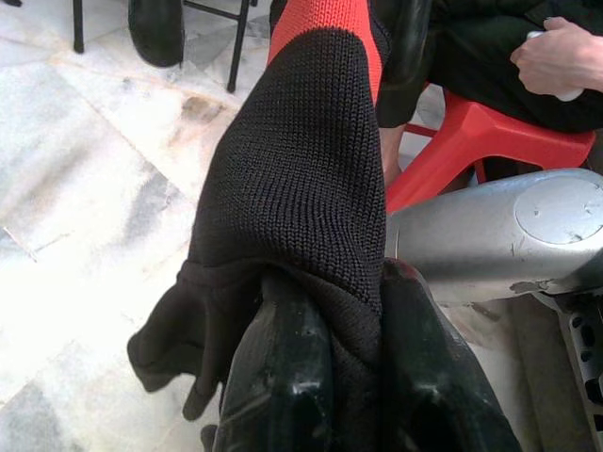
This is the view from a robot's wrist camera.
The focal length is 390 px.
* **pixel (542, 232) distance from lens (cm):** 24.0
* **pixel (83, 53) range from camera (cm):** 105.5
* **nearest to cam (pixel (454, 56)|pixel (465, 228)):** pixel (465, 228)
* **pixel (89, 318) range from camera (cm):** 77.4
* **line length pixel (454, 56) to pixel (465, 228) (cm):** 51.1
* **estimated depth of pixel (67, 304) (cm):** 77.7
